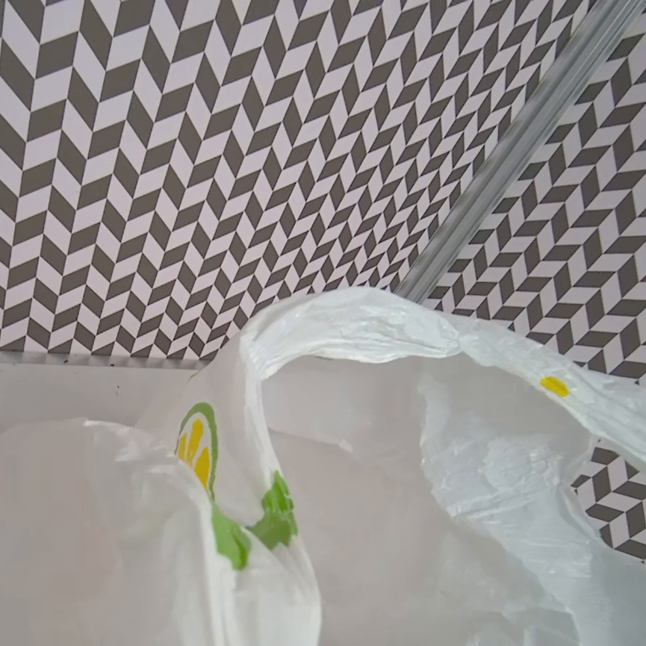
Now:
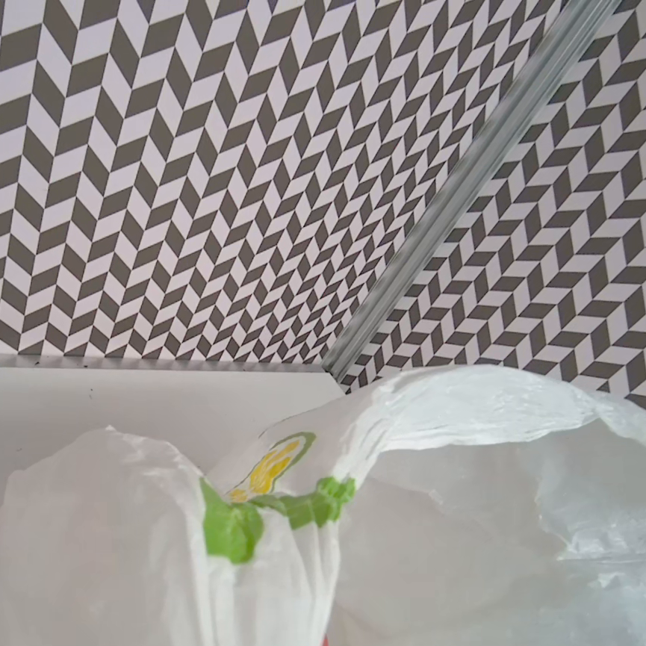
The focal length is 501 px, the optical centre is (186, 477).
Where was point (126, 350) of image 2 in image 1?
[151, 350]
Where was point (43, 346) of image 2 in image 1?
[72, 344]
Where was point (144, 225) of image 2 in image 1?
[171, 226]
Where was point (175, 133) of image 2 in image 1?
[204, 135]
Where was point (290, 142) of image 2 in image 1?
[315, 144]
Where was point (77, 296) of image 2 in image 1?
[105, 296]
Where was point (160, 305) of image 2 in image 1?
[185, 306]
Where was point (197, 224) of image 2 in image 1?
[223, 225]
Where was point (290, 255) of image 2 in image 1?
[314, 256]
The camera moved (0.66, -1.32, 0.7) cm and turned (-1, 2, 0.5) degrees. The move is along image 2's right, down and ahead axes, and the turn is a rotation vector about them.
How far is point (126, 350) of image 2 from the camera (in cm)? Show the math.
Same point in image 1: (151, 350)
Lens distortion: small, but non-square pixels can throw off triangulation
Depth: about 58.8 cm
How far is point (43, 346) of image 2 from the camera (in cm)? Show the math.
Same point in image 1: (72, 344)
Lens distortion: small, but non-square pixels can throw off triangulation
Depth: about 52.6 cm
